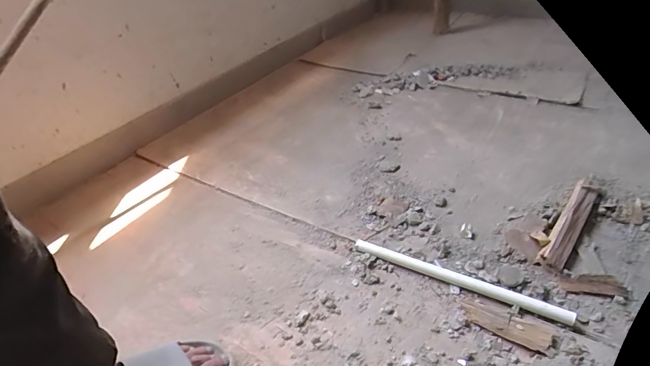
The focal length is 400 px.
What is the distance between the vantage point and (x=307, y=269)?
73.2cm

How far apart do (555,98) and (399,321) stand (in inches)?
29.94

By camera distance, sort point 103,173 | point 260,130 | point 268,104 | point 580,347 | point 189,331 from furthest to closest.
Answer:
point 268,104, point 260,130, point 103,173, point 189,331, point 580,347

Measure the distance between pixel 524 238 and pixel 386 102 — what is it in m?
0.639

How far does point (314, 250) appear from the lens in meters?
0.762

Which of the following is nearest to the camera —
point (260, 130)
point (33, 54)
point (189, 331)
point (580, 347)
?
point (580, 347)

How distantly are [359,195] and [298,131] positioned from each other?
340 millimetres

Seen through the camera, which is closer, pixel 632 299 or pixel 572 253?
pixel 632 299

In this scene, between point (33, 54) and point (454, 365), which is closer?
point (454, 365)

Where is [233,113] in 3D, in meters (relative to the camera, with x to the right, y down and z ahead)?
(-0.280, -0.213, 1.229)

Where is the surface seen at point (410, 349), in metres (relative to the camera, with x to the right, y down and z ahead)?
(0.126, 0.244, 0.590)

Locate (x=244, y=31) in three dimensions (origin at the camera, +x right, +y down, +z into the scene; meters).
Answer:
(-0.256, -0.481, 1.276)

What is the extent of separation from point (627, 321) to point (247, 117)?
99.9 centimetres

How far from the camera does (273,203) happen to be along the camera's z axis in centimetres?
88.0

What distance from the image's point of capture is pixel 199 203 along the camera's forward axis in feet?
3.013

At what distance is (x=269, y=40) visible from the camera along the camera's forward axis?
1409 millimetres

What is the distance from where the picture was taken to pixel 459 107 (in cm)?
108.2

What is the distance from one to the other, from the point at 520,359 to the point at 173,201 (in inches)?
29.99

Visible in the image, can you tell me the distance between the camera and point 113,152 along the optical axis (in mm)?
1065

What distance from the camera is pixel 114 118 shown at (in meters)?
1.005

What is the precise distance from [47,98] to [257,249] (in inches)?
23.35

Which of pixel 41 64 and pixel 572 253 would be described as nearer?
pixel 572 253

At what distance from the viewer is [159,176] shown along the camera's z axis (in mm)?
1013
